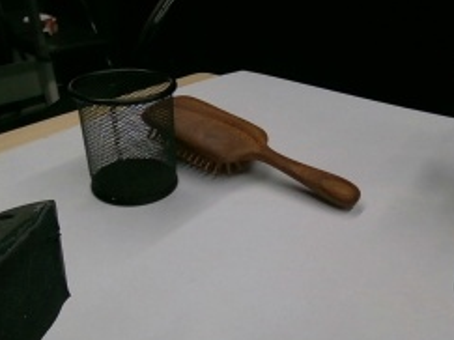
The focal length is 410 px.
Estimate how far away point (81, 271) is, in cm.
29.5
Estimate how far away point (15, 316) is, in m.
0.075
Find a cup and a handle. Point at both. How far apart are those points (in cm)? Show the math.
Cup: at (131, 170), depth: about 34.8 cm
Handle: at (335, 191), depth: about 36.2 cm
Gap in the image plane: about 17.9 cm
Depth gap = 36.2 - 34.8 = 1.4 cm
Straight-line distance = sqrt(gap in the image plane^2 + depth gap^2) = sqrt(17.9^2 + 1.4^2) = 18.0 cm
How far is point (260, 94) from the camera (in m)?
0.633
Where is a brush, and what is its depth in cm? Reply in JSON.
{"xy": [223, 142], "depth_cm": 39.6}
